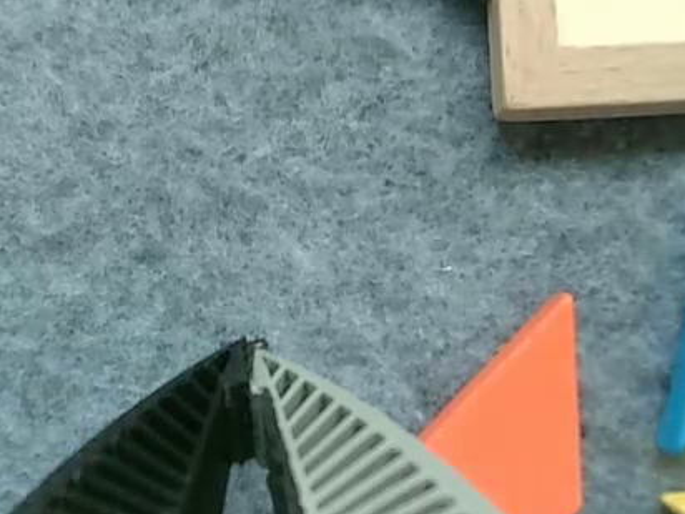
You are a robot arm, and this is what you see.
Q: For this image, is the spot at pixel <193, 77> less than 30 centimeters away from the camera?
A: yes
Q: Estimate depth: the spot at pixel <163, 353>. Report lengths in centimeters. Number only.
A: 13.1
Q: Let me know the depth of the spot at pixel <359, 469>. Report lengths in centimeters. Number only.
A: 9.3
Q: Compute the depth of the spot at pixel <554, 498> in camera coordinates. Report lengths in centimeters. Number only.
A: 12.1
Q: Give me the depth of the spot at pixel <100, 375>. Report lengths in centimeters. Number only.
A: 13.1
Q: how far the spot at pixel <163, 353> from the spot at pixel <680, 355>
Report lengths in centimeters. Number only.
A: 8.7
